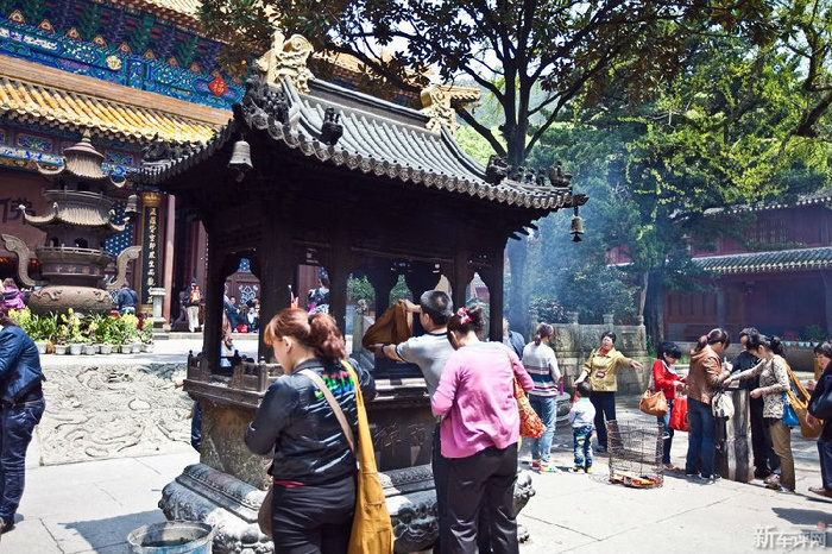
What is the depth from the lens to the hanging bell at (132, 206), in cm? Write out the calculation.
Edges: (131, 193), (131, 219)
Physical span across the line of sight ≈ 33.0 cm
Span in pixels = 219 - 193 = 26 px
Focal length ≈ 590 px
Distance = focal length × physical span / span in pixels = 590 × 33.0 / 26 = 748.8 cm
